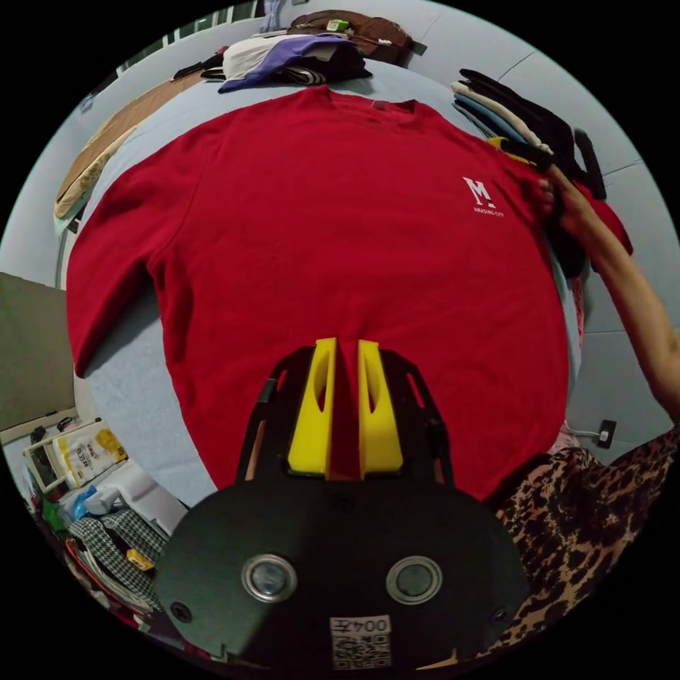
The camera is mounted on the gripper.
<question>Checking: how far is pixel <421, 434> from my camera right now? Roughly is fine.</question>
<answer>7cm.</answer>
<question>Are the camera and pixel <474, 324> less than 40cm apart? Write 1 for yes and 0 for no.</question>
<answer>1</answer>
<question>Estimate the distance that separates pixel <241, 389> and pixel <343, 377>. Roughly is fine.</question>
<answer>9cm.</answer>
